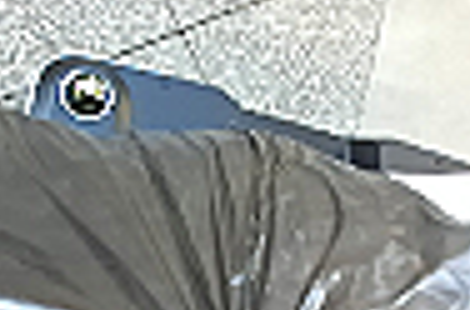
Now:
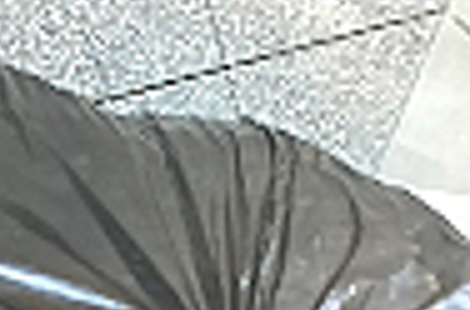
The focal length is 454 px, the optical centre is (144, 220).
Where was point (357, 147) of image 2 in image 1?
[335, 90]
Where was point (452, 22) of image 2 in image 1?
out of view
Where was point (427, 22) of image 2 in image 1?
out of view
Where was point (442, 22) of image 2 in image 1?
out of view
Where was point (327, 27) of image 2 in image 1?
out of view
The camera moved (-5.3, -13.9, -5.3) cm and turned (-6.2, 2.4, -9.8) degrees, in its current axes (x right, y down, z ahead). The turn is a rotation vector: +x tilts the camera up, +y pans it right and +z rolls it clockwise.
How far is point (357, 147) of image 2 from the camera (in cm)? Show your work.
Match in image 1: (335, 90)
Lens distortion: small
Corrected for the turn = (335, 90) rotated by (6.2, -2.4, 9.8) degrees = (343, 72)
Parallax in y = 72 − 147 = -75 px
Pixels from centre = 72 − 220 = -148 px
Depth = (focal length × move down − pixels from centre × move ahead) / parallax = (454 × (-13.9) − (-148) × (-5.3)) / (-75) = (-6310.6 − 784.4) / (-75) = -7095 / (-75) = 94.6 cm
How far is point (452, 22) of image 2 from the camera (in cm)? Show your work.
Match in image 1: out of view, so can't triangulate
Depth ≈ 103.8 cm
